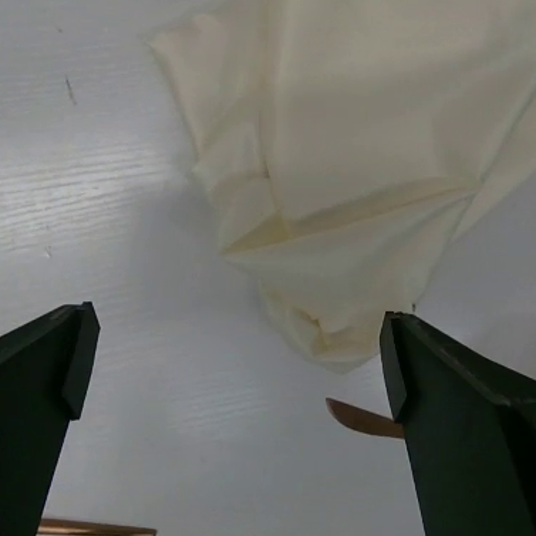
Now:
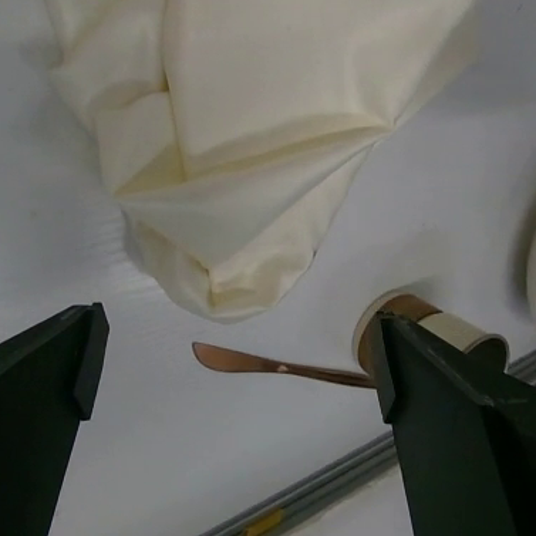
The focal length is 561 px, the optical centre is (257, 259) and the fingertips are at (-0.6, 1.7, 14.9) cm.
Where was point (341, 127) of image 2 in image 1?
[427, 191]
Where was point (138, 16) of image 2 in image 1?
[243, 125]
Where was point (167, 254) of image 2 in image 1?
[285, 309]
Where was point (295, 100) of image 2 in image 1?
[377, 172]
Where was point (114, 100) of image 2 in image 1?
[230, 185]
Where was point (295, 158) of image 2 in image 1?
[377, 218]
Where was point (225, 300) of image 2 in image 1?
[332, 349]
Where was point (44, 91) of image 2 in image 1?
[189, 186]
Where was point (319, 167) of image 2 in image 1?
[403, 224]
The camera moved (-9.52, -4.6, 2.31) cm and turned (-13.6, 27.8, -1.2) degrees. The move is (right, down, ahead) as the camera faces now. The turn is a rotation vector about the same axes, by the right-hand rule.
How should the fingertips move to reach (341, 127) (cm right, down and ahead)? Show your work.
Match in image 1: (427, 191)
Lens distortion: small
Without the rotation = (427, 191) rotated by (13.6, -27.8, 1.2) degrees = (152, 51)
Disparity in x = 152 − 341 = -189 px
Pixels from centre = 152 − 257 = -105 px
Depth = (focal length × move right − pixels from centre × move ahead) ÷ disparity = (561 × (-9.52) − (-105) × 2.31) ÷ (-189) = (-5340.72 − (-242.55)) ÷ (-189) = -5098.17 ÷ (-189) = 27.0 cm
Right of the camera = (x − centre x) × depth ÷ focal length = (341 − 257) × 27.0 ÷ 561 = 4.0 cm
Down from the camera = (y − centre y) × depth ÷ focal length = (127 − 259) × 27.0 ÷ 561 = -6.4 cm
From the fingertips = (right, down, depth) − fingertips = (4.0, -6.4, 27.0) − (-0.6, 1.7, 14.9) = (4.6, -8.1, 12.1) cm
If I closed now, would that point be between the fingertips? no
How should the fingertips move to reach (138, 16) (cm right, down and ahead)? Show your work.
Match in image 1: (243, 125)
Lens distortion: small
Without the rotation = (243, 125) rotated by (13.6, -27.8, 1.2) degrees = (-71, -68)
Disparity in x = -71 − 138 = -209 px
Pixels from centre = -71 − 257 = -328 px
Depth = (focal length × move right − pixels from centre × move ahead) ÷ disparity = (561 × (-9.52) − (-328) × 2.31) ÷ (-209) = (-5340.72 − (-757.68)) ÷ (-209) = -4583.04 ÷ (-209) = 21.9 cm
Right of the camera = (x − centre x) × depth ÷ focal length = (138 − 257) × 21.9 ÷ 561 = -4.6 cm
Down from the camera = (y − centre y) × depth ÷ focal length = (16 − 259) × 21.9 ÷ 561 = -9.5 cm
From the fingertips = (right, down, depth) − fingertips = (-4.6, -9.5, 21.9) − (-0.6, 1.7, 14.9) = (-4.0, -11.2, 7.0) cm
If I closed now, would that point be between the fingertips? no
